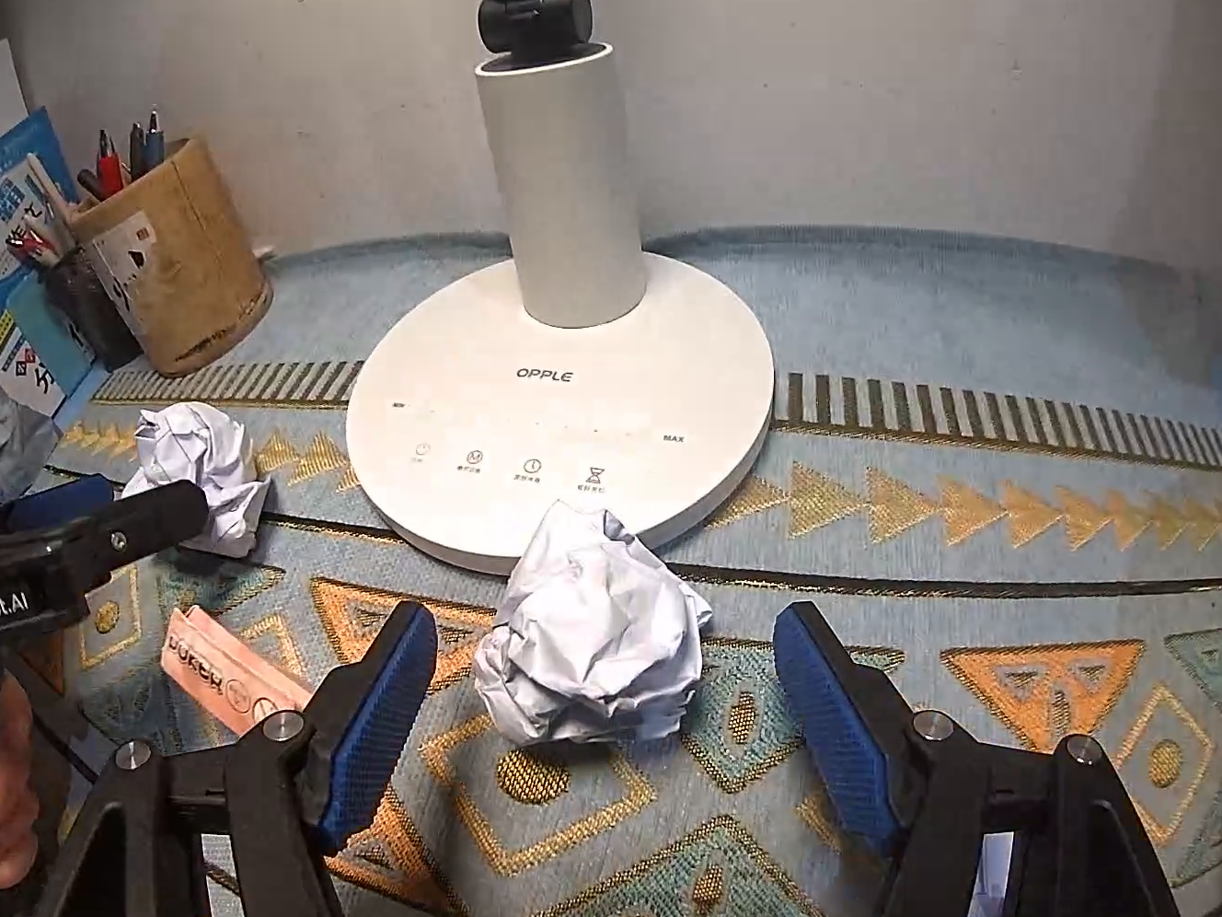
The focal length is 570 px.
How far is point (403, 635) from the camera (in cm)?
10.0
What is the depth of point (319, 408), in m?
0.23
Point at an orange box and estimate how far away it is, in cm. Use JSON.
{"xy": [225, 676], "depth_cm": 10.7}
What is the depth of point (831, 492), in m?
0.17
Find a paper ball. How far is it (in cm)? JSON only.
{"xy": [593, 625], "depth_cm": 10.4}
